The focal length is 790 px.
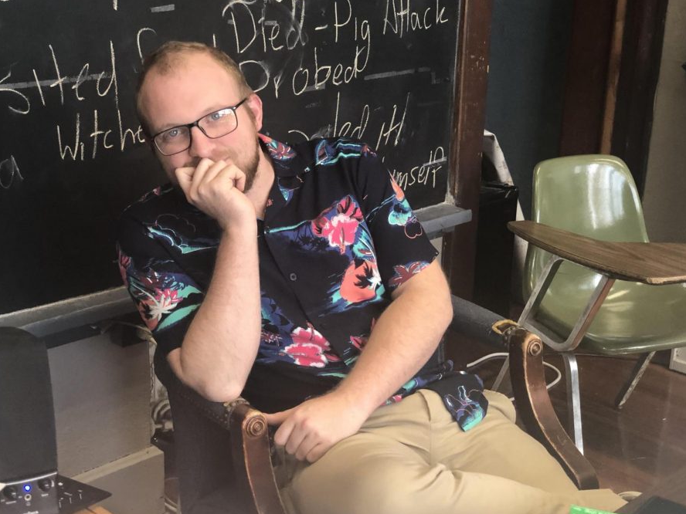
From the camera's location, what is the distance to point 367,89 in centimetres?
217

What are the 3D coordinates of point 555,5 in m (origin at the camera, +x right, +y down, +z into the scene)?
(0.93, -1.11, 3.48)

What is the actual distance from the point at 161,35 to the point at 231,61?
12.0 inches

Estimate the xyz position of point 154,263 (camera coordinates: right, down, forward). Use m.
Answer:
(-0.33, 0.01, 1.37)

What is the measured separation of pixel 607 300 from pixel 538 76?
5.03 ft

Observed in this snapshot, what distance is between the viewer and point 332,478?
4.19ft

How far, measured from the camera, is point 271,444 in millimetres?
1425

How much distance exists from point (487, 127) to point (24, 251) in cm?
231

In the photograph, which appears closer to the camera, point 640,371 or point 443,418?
point 443,418

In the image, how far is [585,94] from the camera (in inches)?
142

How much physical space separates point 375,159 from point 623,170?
45.5 inches

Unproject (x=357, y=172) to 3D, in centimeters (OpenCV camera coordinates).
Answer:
(3, -16, 153)

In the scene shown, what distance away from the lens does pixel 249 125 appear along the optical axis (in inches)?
55.9

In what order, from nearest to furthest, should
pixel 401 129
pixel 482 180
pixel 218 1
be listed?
pixel 218 1 < pixel 401 129 < pixel 482 180

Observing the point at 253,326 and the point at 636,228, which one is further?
the point at 636,228

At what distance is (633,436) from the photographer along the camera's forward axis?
2441 mm

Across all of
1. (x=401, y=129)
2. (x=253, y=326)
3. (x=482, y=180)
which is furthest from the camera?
(x=482, y=180)

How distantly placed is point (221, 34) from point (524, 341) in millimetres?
946

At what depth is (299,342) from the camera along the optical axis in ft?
4.78

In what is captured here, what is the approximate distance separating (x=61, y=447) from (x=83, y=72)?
0.83m

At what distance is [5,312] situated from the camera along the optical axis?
1552 millimetres

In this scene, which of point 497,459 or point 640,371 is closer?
point 497,459

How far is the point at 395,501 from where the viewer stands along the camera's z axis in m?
1.20
